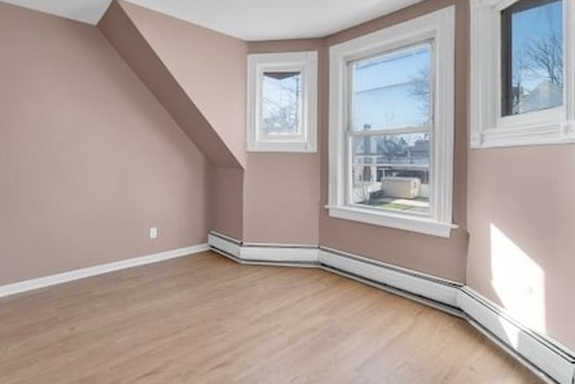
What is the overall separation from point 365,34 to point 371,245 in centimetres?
195

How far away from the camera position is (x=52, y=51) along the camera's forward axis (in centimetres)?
259

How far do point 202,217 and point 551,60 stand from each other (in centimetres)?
333

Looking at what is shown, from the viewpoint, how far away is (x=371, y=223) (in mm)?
3224

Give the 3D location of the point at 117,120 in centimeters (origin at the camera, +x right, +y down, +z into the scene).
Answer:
(-174, -73, 308)

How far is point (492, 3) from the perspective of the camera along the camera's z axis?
2.32 metres

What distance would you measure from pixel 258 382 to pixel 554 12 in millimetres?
2583

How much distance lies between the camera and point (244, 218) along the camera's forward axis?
3641 millimetres

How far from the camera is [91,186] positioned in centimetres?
298

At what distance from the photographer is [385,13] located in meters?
2.93

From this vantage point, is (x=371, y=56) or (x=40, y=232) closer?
(x=40, y=232)

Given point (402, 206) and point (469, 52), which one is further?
point (402, 206)

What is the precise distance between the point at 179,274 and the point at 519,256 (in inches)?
106

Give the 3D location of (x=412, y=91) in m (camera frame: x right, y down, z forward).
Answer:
(1.05, -0.88, 2.99)

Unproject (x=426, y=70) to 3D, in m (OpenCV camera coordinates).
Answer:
(1.13, -1.02, 2.89)

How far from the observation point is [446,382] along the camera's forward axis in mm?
1948

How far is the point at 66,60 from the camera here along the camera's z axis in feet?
8.80

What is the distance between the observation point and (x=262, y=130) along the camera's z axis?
11.9ft

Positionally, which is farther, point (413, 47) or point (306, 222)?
point (306, 222)

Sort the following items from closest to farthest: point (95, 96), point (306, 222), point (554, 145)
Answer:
1. point (554, 145)
2. point (95, 96)
3. point (306, 222)

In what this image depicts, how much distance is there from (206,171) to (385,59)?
2291 mm

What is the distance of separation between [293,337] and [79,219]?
223 cm

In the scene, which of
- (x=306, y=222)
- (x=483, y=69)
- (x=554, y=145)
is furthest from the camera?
(x=306, y=222)
